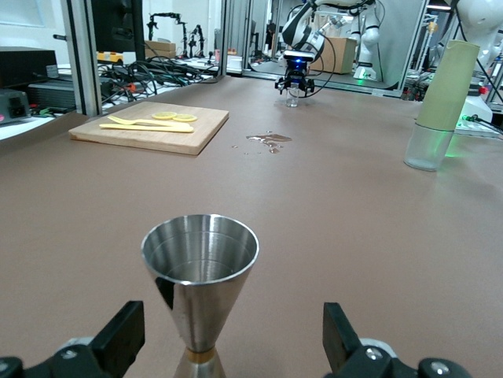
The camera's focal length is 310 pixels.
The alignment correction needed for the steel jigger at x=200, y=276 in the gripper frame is 1.5 cm left and 2.4 cm up.
